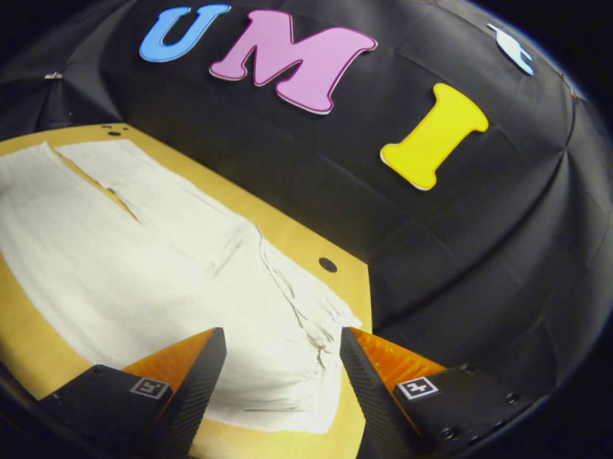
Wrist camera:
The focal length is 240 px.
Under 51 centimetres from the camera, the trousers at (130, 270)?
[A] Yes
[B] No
[A]

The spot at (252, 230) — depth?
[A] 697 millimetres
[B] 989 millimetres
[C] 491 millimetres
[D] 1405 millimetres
[C]

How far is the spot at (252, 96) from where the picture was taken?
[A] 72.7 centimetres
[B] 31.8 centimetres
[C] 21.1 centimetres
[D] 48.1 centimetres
[D]

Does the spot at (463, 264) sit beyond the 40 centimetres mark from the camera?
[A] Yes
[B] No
[A]

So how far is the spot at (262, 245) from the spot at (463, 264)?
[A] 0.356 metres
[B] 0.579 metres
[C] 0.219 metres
[B]

